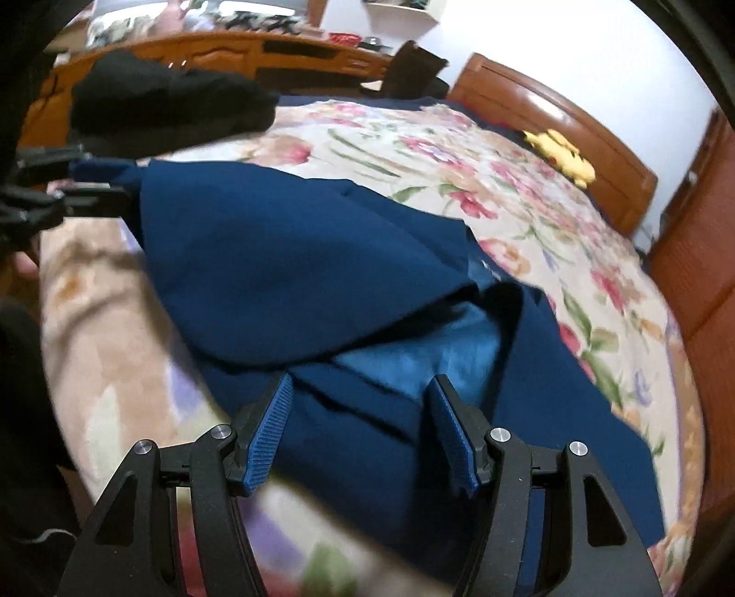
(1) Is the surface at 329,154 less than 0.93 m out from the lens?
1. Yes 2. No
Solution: 1
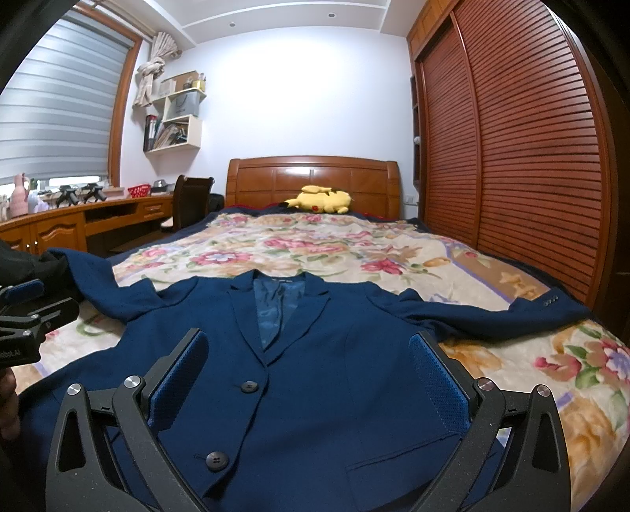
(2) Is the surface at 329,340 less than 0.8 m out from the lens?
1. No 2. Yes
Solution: 2
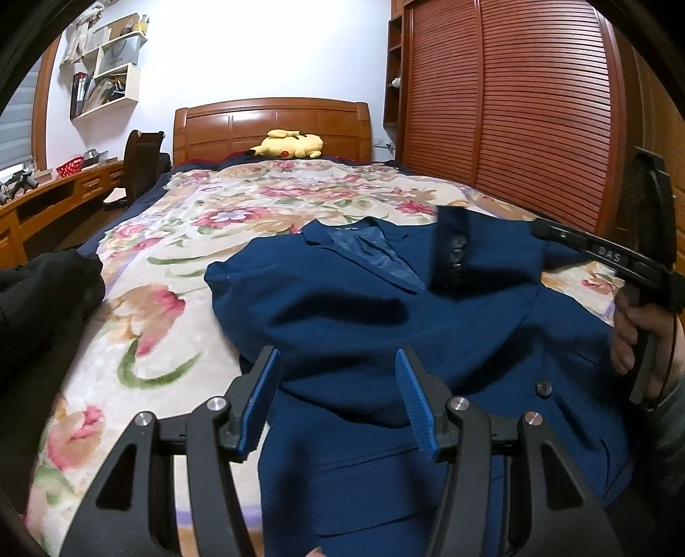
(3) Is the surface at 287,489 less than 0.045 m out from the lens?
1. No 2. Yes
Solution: 1
